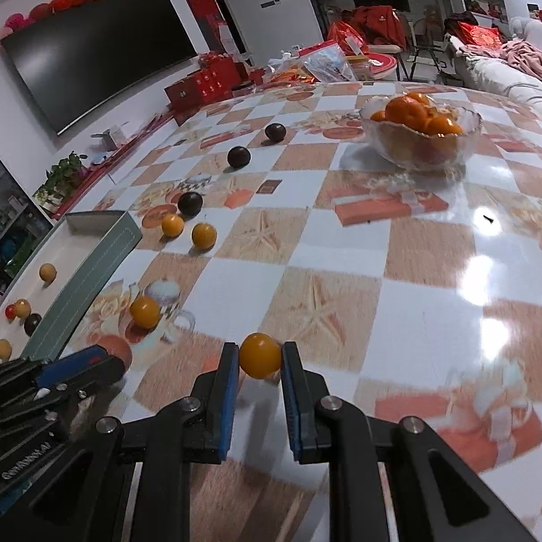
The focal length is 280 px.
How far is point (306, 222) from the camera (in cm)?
20.9
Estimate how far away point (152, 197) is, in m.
0.336
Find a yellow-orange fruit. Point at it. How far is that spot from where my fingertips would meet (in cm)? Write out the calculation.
Where the fingertips would meet: pixel (260, 358), depth ≈ 12.9 cm
Yellow-orange fruit: pixel (259, 355), depth ≈ 11.6 cm
Forward = object depth − fingertip depth = 11.6 − 12.9 = -1.3 cm
Right of the fingertips ≈ 0.0 cm
Down from the fingertips ≈ -0.5 cm
Distance = √(forward² + right² + down²) = √((-1.3)² + 0.0² + (-0.5)²) = 1.4 cm
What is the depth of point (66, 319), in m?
0.213
